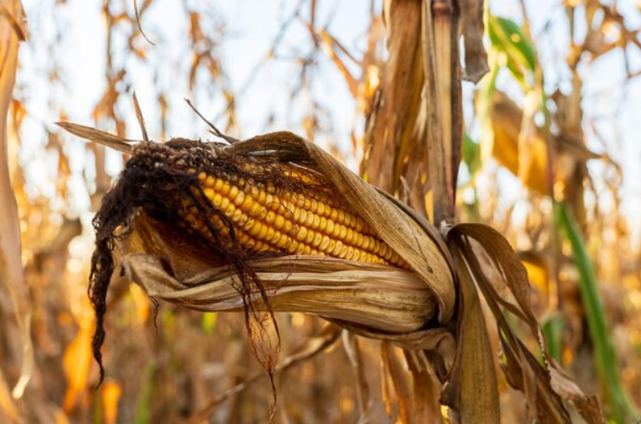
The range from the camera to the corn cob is 59.0 cm.
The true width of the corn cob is 4.6 cm.
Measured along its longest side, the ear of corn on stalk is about 20.8 cm.
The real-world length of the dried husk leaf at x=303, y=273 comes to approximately 20.2 cm.
